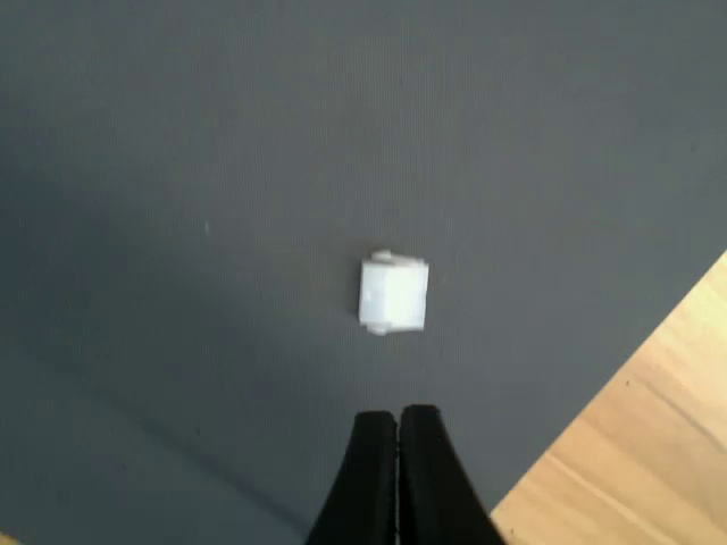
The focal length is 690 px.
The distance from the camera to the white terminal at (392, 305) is 253 millimeters.
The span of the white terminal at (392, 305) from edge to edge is 24 millimeters.
